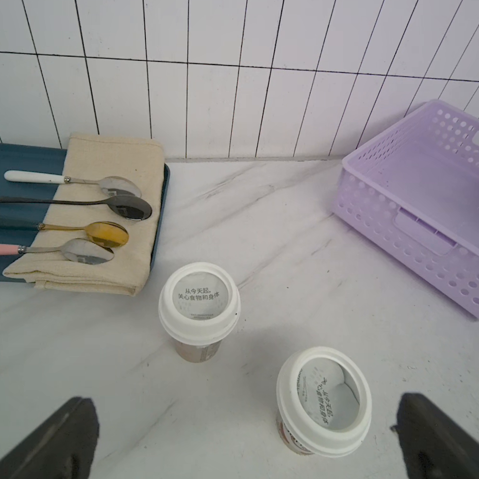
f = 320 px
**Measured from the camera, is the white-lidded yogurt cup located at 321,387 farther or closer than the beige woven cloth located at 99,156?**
closer

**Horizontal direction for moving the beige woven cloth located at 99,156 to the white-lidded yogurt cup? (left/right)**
right

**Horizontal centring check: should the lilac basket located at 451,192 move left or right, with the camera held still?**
left

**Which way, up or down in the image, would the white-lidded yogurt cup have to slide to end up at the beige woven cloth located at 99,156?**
up

